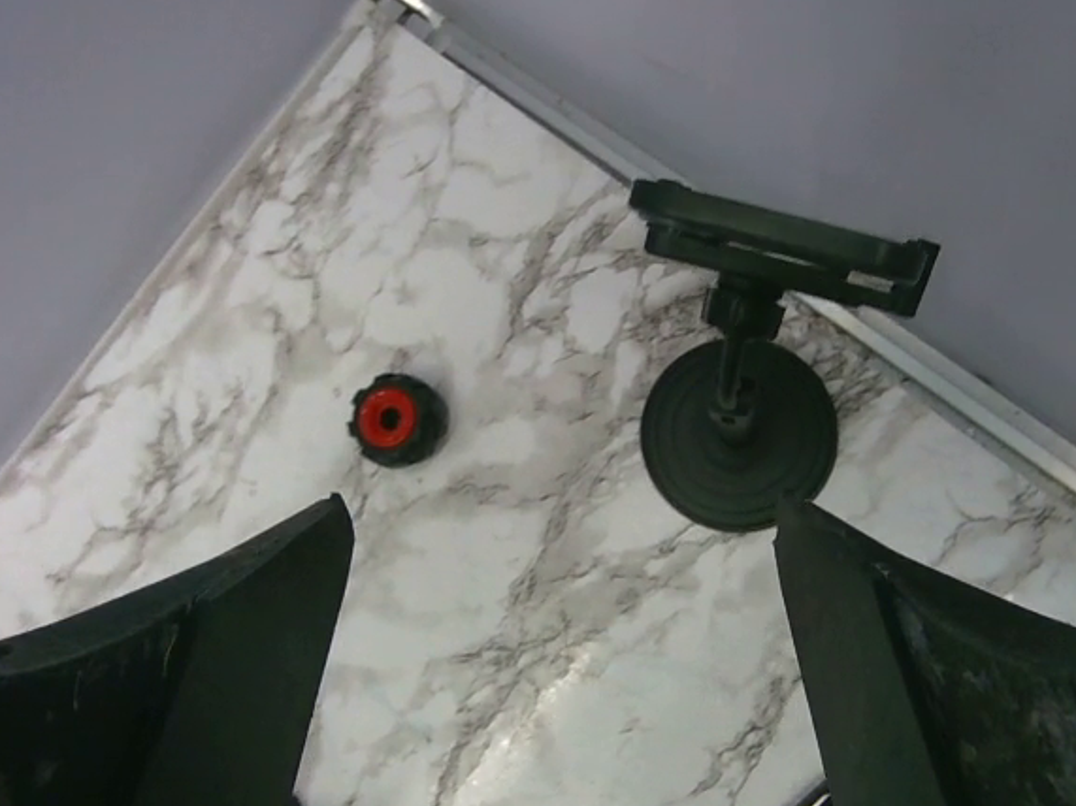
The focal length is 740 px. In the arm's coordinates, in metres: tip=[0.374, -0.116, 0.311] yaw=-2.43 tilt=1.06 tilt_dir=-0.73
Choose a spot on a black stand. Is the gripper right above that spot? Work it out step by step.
Black stand: at (733, 392)
Where the gripper would land: (698, 540)
Offset right in the picture ~ 0.030 m
Offset up in the picture ~ 0.052 m
Picture right, in the arm's axes = (cos(yaw), sin(yaw)) = (cos(-2.43), sin(-2.43)) = (-0.757, -0.653)
Picture up, in the arm's axes = (-sin(yaw), cos(yaw)) = (0.653, -0.757)
Move = offset right * picture right + offset up * picture up = 0.030 * (-0.757, -0.653) + 0.052 * (0.653, -0.757) = (0.011, -0.059) m
New position = tip + move = (0.374, -0.116) + (0.011, -0.059) = (0.385, -0.175) m
Length of the move = sqrt(0.011**2 + (-0.059)**2) = 0.060 m
Lined up (within 0.02 m)? 0.060 >= 0.02, so no
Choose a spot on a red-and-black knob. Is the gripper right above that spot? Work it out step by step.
Red-and-black knob: at (400, 417)
Where the gripper would land: (698, 540)
Offset right in the picture ~ -0.178 m
Offset up in the picture ~ 0.078 m
Picture right, in the arm's axes = (cos(yaw), sin(yaw)) = (cos(-2.43), sin(-2.43)) = (-0.757, -0.653)
Picture up, in the arm's axes = (-sin(yaw), cos(yaw)) = (0.653, -0.757)
Move = offset right * picture right + offset up * picture up = -0.178 * (-0.757, -0.653) + 0.078 * (0.653, -0.757) = (0.186, 0.057) m
New position = tip + move = (0.374, -0.116) + (0.186, 0.057) = (0.560, -0.059) m
Length of the move = sqrt(0.186**2 + 0.057**2) = 0.195 m
Lined up (within 0.02 m)? 0.195 >= 0.02, so no
